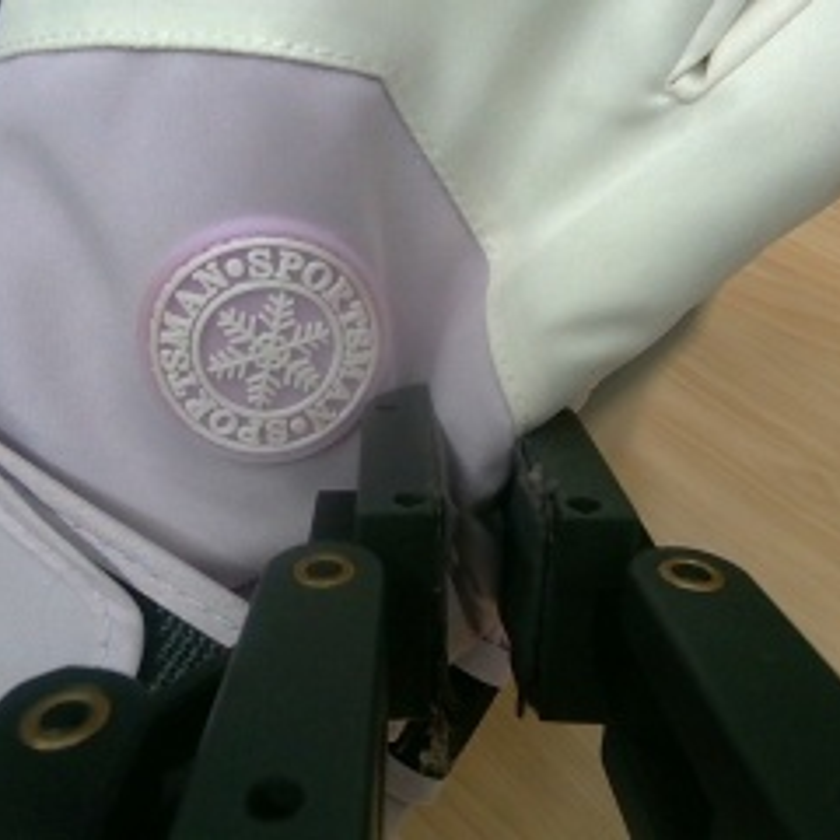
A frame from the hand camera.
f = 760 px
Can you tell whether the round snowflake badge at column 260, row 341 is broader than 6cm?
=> No.
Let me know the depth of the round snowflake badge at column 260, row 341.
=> It's roughly 9.2cm from the lens.
